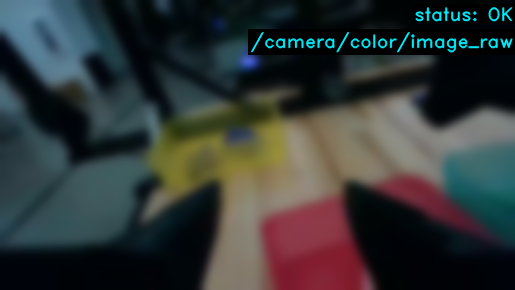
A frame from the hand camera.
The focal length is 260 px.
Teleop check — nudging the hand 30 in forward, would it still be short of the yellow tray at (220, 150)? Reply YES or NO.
NO
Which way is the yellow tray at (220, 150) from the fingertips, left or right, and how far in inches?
3.1 in left
